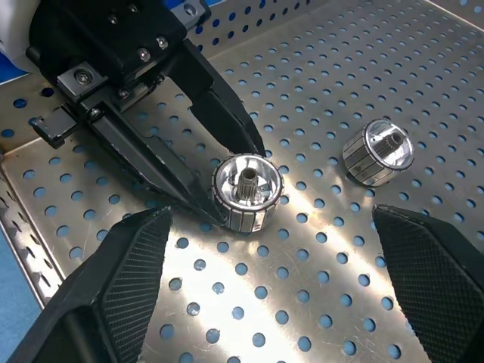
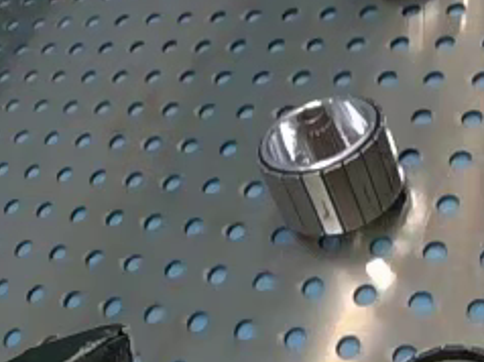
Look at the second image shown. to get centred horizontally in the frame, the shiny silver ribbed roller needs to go left.
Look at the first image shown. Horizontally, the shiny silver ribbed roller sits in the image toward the right.
